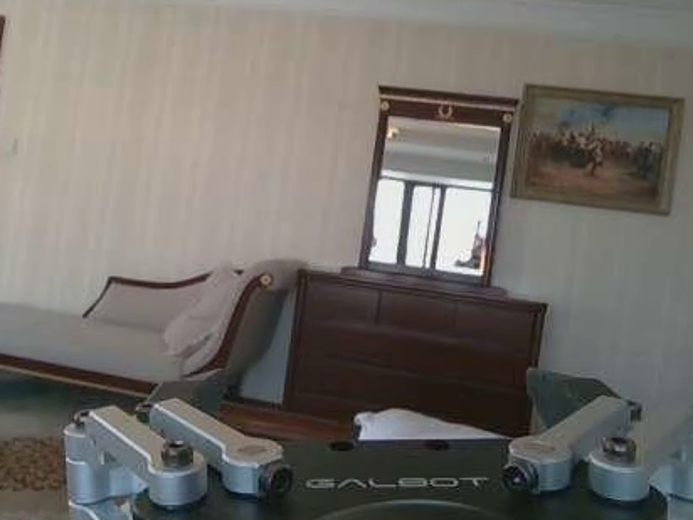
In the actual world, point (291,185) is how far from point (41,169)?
Best guess: 59.4 inches.
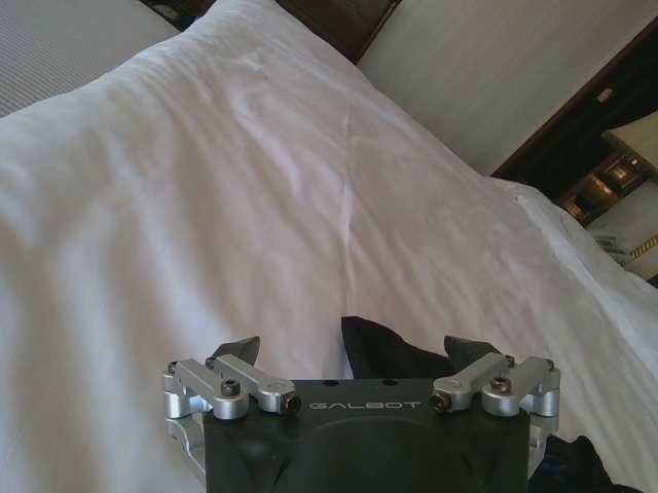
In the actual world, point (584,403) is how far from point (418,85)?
Best guess: 115.2 inches.
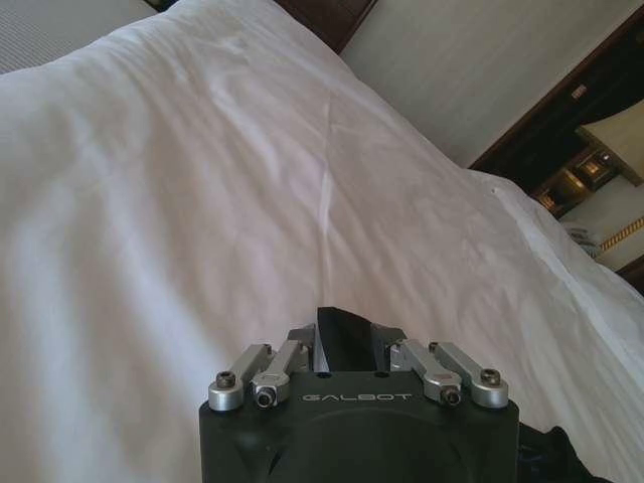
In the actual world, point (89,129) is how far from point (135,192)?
Best guess: 2.7 inches.
